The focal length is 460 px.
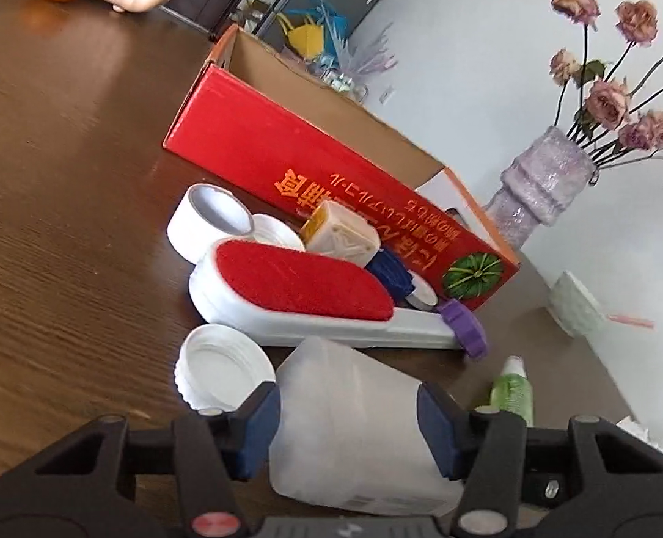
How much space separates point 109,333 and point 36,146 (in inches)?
5.08

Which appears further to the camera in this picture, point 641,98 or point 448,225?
point 641,98

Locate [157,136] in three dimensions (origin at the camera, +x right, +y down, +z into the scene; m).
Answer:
(-0.127, -0.096, 0.305)

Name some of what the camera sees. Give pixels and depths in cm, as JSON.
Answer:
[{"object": "brown table", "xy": [18, 177], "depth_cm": 18.6}, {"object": "white lid", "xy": [219, 367], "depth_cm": 16.7}, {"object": "pale bowl", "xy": [574, 303], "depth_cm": 65.1}, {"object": "open red cardboard box", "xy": [256, 141], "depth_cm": 30.2}, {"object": "translucent white plastic container", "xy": [354, 422], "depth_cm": 14.3}]

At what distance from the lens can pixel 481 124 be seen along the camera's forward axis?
4.310ft

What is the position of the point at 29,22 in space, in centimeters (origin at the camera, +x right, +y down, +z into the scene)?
(-28.1, -22.8, 30.7)

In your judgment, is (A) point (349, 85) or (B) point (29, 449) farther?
(A) point (349, 85)

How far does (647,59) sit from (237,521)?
1.237 meters

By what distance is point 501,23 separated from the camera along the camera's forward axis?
1433 millimetres

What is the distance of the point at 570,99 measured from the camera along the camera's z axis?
1.027 meters

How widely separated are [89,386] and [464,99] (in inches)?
60.65

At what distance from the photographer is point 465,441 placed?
0.094 m

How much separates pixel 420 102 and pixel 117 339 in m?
1.716

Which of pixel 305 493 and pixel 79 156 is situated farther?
pixel 79 156

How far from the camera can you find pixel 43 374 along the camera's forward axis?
0.132 metres

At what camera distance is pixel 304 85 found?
0.492 m

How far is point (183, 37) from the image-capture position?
54.7cm

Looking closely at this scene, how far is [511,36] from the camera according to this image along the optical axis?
4.444ft
